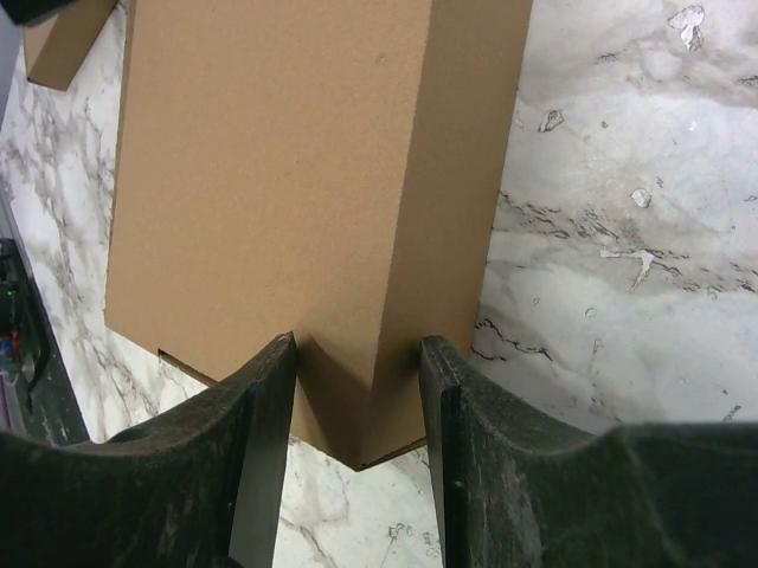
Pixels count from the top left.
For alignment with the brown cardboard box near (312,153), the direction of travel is left.
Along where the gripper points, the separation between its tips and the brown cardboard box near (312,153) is 45 mm.
